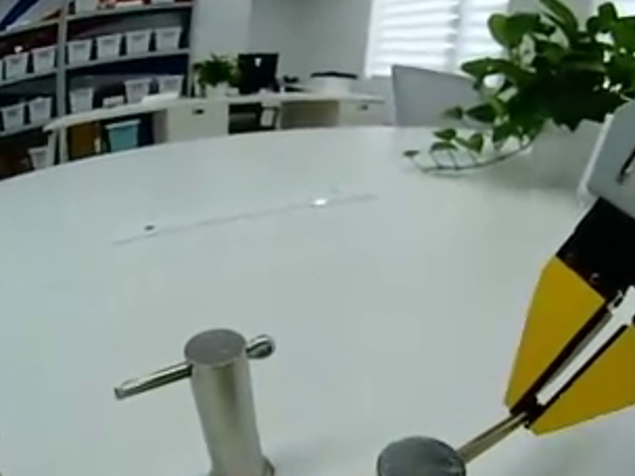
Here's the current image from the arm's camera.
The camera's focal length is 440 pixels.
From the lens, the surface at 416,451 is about nine centimetres away.
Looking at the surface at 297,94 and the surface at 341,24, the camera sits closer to the surface at 297,94.
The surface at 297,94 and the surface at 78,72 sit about two hundred seventy centimetres from each other.
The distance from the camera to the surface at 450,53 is three hundred sixteen centimetres.
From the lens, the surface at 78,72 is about four hundred one centimetres away.
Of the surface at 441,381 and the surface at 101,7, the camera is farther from the surface at 101,7.
